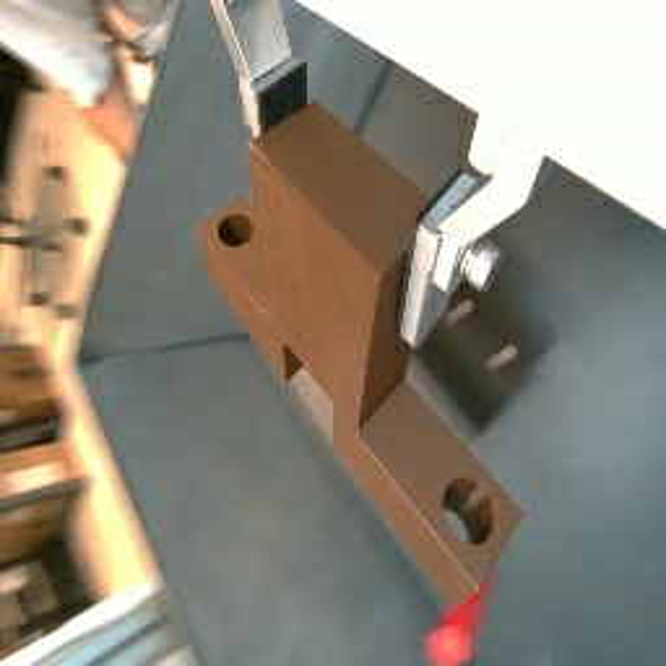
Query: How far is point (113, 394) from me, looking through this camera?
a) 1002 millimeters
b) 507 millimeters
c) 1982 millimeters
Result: b
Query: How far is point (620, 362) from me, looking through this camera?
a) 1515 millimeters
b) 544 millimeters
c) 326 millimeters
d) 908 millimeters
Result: c
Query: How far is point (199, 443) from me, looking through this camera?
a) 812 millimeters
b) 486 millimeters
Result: b
